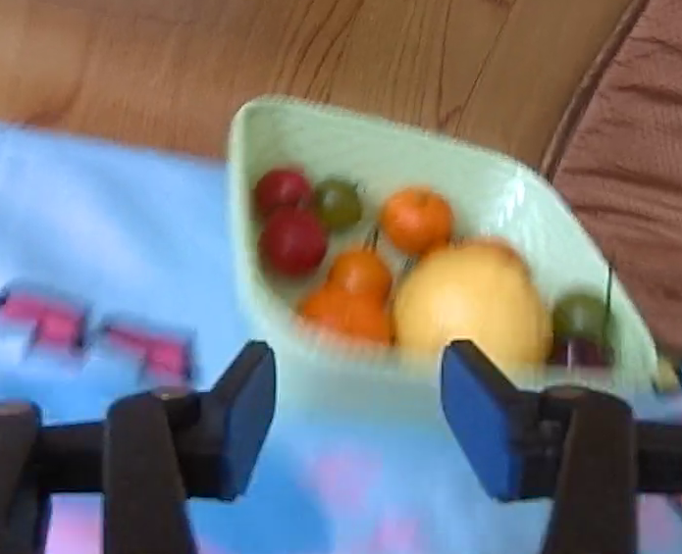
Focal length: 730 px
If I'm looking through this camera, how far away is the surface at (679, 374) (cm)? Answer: Approx. 37.7 cm
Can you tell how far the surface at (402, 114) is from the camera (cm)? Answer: Approx. 44.3 cm
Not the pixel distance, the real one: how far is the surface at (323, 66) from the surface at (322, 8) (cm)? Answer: Approx. 3.7 cm
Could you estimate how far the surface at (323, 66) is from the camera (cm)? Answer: Approx. 41.1 cm
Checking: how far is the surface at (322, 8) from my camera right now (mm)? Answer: Approx. 384 mm
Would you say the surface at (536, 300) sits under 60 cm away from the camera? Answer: Yes
